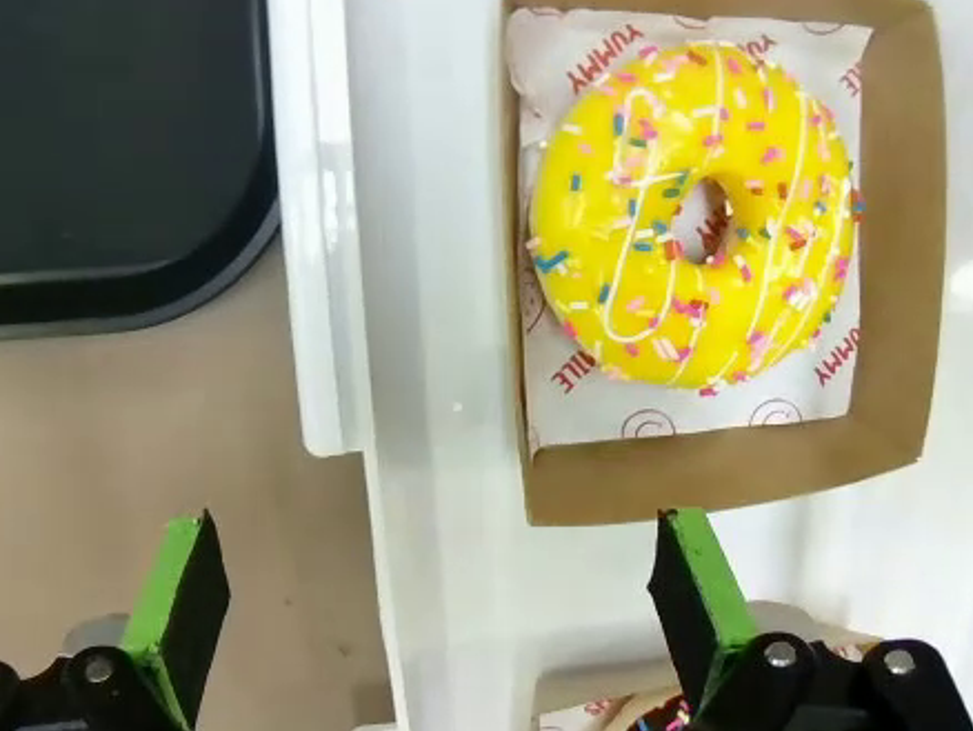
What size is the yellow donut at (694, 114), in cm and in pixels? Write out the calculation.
Physical size ≈ 9.0 cm
Edges: (669, 382), (720, 42)
Apparent size = √((720 − 669)² + (382 − 42)²) = 344 px
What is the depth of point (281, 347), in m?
0.227
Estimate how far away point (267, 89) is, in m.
0.214
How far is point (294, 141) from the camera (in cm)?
19.4
